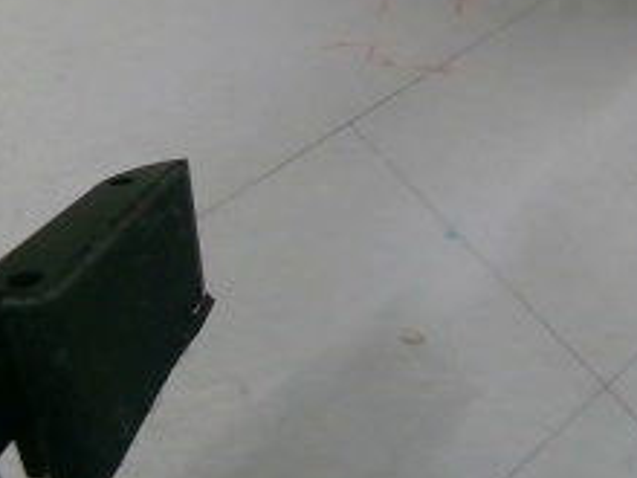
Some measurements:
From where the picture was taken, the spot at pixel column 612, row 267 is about 14.1 cm away.
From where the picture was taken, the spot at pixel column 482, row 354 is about 13.5 cm away.
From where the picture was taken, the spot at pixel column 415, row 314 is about 14.1 cm away.
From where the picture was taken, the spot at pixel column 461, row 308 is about 14.1 cm away.
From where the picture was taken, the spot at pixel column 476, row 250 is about 14.7 cm away.
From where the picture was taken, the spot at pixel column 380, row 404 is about 13.2 cm away.
